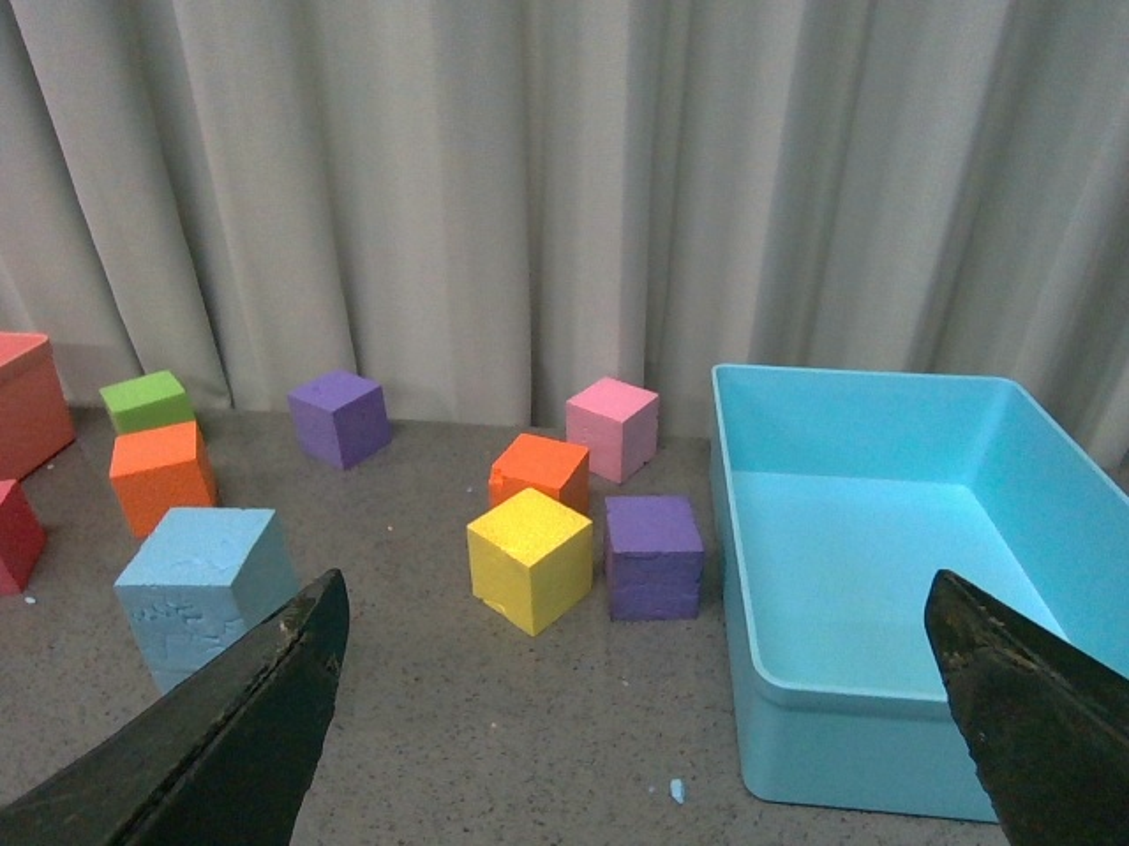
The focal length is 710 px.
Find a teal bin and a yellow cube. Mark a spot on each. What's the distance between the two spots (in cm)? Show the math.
Teal bin: at (859, 483), depth ≈ 60.7 cm
Yellow cube: at (531, 545), depth ≈ 44.0 cm
Gap across the image ≈ 27.7 cm
Depth gap = 60.7 − 44.0 = 16.7 cm
Total distance = √(gap across the image² + depth gap²) = √(27.7² + 16.7²) = 32.3 cm
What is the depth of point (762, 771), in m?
0.343
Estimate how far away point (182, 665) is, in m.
0.365
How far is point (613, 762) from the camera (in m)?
0.379
